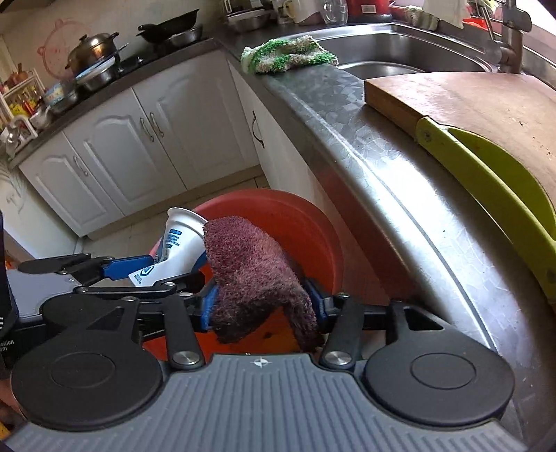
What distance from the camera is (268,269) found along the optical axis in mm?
110

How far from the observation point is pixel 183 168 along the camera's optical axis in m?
1.168

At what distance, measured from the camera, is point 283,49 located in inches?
10.63

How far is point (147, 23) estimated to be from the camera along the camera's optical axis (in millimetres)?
975

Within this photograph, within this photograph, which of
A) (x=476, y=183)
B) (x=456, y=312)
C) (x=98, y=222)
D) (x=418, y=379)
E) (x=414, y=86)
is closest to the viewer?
(x=418, y=379)

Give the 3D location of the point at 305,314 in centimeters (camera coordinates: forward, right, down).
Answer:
(9.5, 1.7, 3.6)

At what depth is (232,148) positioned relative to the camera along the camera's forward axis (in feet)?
3.773

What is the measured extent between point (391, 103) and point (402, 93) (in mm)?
15

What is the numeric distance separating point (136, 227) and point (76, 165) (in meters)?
0.482

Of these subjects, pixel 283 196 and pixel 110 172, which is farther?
pixel 110 172

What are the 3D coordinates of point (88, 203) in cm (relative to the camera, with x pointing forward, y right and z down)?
(116.6, -94.3, -9.2)

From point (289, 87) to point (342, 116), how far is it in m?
0.091

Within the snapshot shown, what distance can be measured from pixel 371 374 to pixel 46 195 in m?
1.580

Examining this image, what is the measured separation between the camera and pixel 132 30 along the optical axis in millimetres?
978

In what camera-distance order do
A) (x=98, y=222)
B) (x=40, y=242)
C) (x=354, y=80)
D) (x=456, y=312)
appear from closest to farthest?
1. (x=456, y=312)
2. (x=354, y=80)
3. (x=40, y=242)
4. (x=98, y=222)

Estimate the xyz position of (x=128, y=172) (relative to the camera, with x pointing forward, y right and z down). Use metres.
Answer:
(1.105, -0.644, -0.231)

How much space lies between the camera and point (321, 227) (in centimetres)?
23.4

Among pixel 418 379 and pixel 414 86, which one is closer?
pixel 418 379

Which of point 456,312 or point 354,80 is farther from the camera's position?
point 354,80

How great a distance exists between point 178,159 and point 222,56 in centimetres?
50.8

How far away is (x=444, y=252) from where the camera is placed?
9.8 cm

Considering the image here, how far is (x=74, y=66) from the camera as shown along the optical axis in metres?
0.811

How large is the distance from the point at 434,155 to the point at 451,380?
0.134 meters
